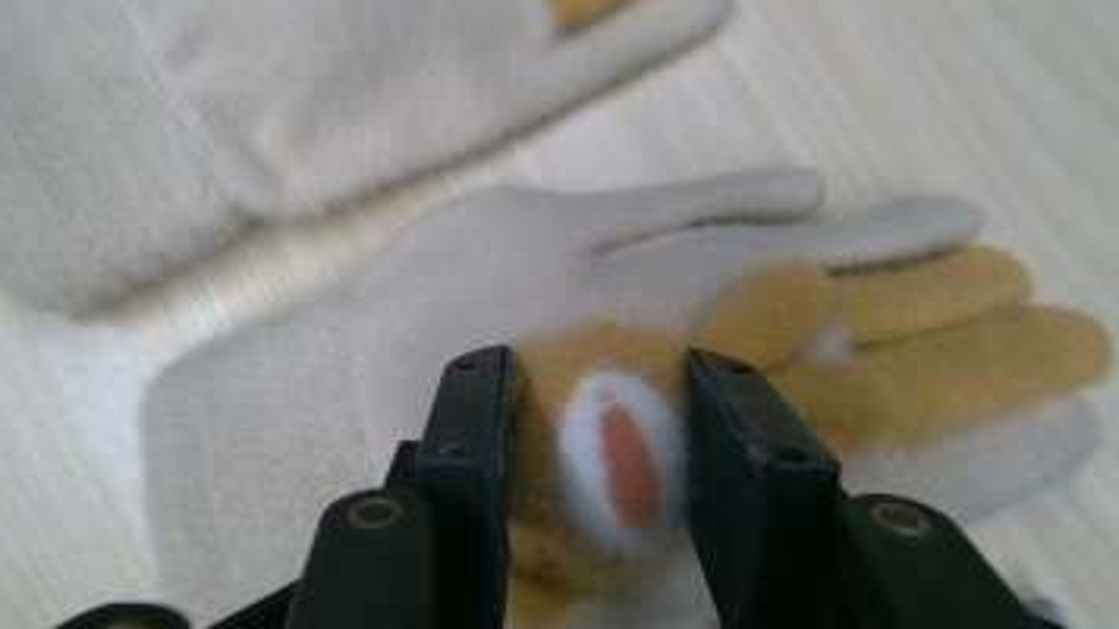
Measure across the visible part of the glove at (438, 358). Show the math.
Real size: about 15.9 cm
Endpoints: (150, 505), (806, 172)
Apparent size = sqrt((806 - 150)^2 + (505 - 172)^2) = 736 px
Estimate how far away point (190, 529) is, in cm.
14.8
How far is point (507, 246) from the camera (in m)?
0.11
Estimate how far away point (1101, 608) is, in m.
0.16
